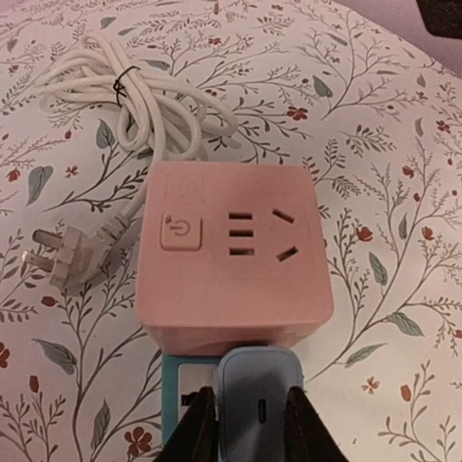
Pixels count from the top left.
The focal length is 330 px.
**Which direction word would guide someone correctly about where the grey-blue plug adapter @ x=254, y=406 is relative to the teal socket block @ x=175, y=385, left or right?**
right

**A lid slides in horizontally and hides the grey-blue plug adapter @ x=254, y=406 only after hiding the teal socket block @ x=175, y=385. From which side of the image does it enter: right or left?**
left

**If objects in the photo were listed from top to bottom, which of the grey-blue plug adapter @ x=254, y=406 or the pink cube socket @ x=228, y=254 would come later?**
the grey-blue plug adapter

